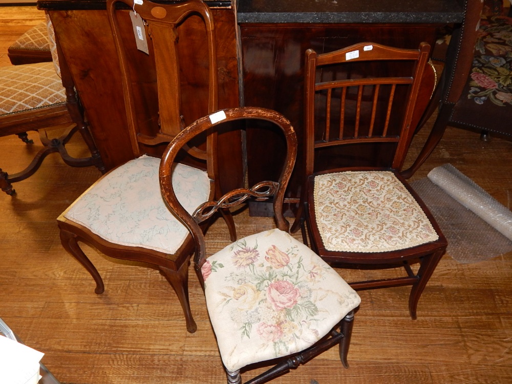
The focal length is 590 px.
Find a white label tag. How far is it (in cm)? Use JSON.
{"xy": [139, 32], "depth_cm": 164.8}
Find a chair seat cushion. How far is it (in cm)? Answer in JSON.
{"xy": [272, 298], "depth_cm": 147.8}
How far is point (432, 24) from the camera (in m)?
1.652
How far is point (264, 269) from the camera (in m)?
1.533
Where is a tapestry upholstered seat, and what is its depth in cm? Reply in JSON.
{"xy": [368, 213], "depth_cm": 165.1}
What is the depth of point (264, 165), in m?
2.005
